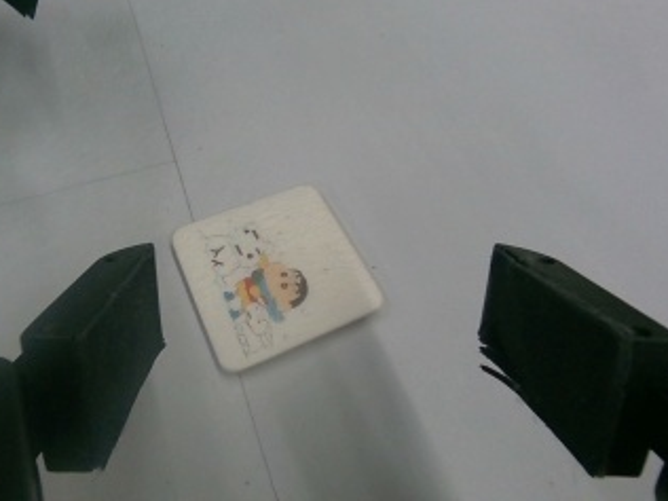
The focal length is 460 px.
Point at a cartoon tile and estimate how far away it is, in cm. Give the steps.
Position in the image: (280, 280)
Endpoints: (196, 305), (348, 240)
Apparent size = √((348 − 196)² + (305 − 240)²) = 165 px
True size ≈ 5.7 cm
Depth = focal length × true size / apparent size = 460 × 5.7 / 165 = 15.9 cm
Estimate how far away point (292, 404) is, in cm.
13.8
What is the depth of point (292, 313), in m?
0.15
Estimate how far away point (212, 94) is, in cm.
20.9
